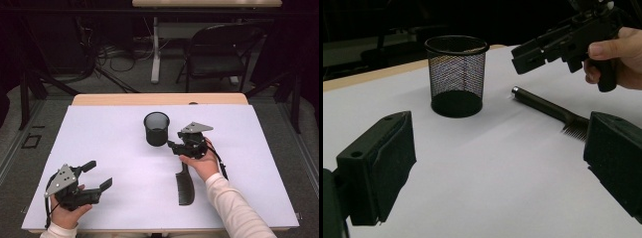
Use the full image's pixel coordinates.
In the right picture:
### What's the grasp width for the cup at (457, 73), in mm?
Roughly 76 mm

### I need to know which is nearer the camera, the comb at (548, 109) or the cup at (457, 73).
The cup

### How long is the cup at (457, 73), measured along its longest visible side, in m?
Roughly 0.127 m

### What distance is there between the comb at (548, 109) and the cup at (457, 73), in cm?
Roughly 15.4 cm

